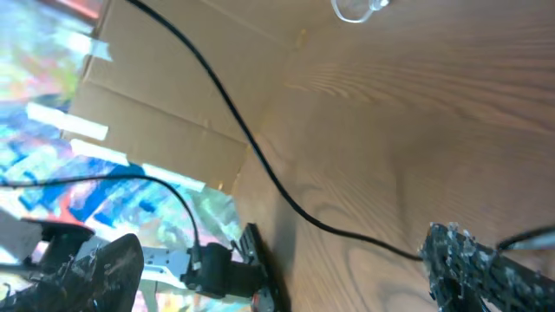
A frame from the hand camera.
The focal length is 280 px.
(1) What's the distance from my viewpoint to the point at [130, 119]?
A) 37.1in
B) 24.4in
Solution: A
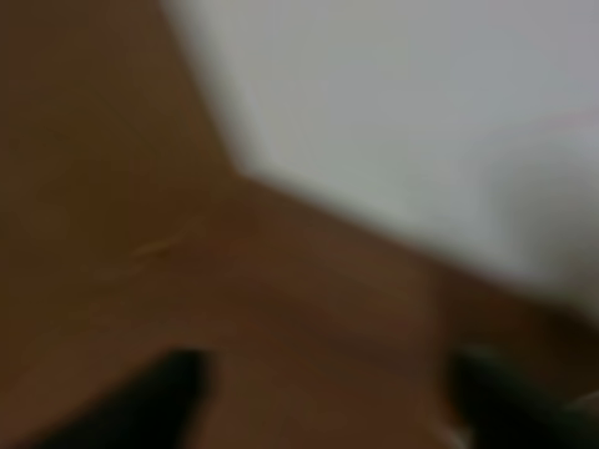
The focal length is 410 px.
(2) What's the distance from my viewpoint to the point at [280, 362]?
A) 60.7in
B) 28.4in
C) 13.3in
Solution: C
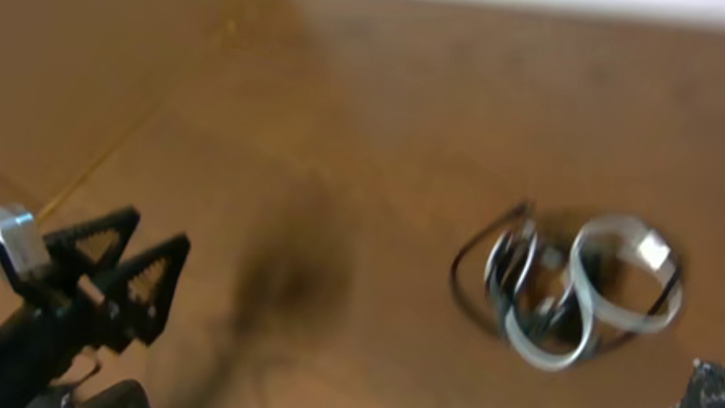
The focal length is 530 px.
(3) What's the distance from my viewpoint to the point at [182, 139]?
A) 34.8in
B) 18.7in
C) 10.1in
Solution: A
